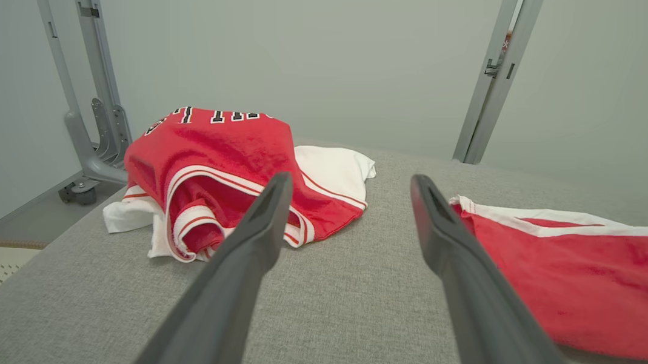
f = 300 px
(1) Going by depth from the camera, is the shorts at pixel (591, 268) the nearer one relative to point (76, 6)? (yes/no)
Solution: Yes
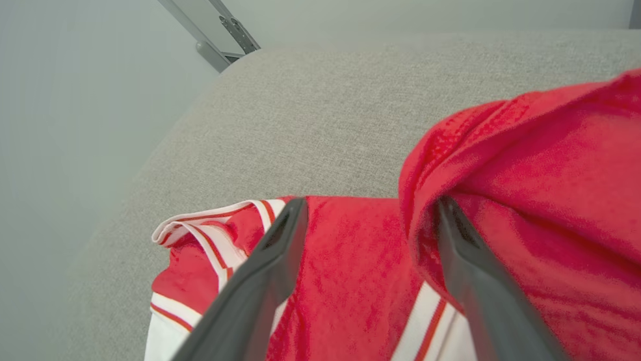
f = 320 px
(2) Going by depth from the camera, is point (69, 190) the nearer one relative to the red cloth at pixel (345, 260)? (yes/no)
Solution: No
